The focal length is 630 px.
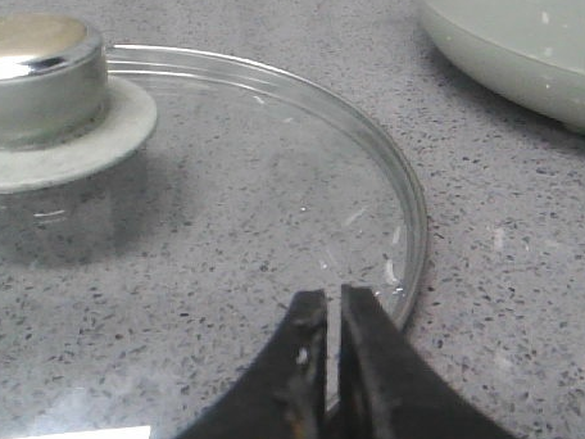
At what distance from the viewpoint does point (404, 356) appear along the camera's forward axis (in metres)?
0.087

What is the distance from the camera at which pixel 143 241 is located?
21.3 cm

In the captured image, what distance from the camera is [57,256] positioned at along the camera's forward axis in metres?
0.208

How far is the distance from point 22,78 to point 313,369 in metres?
0.131

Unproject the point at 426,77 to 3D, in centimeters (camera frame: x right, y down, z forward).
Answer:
(6.9, -7.3, 32.1)

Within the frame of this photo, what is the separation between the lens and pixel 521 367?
173 mm

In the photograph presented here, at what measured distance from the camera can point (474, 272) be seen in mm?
203

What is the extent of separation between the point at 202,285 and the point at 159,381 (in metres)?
0.036

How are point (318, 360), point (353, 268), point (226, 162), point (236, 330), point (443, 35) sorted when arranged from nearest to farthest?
point (318, 360) < point (236, 330) < point (353, 268) < point (226, 162) < point (443, 35)

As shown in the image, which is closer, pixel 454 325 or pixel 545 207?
pixel 454 325

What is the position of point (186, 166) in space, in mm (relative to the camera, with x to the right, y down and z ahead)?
(-41, -21, 250)

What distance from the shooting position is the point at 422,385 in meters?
0.079

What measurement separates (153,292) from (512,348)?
0.348 feet

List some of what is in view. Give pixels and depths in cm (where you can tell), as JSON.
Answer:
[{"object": "round glass lid", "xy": [255, 198]}, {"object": "lid knob", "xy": [17, 76], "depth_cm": 17.5}]

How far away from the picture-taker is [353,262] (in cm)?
20.5

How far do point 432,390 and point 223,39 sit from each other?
31.3cm

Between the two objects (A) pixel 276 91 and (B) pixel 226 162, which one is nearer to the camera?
(B) pixel 226 162

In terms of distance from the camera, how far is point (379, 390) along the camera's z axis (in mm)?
78
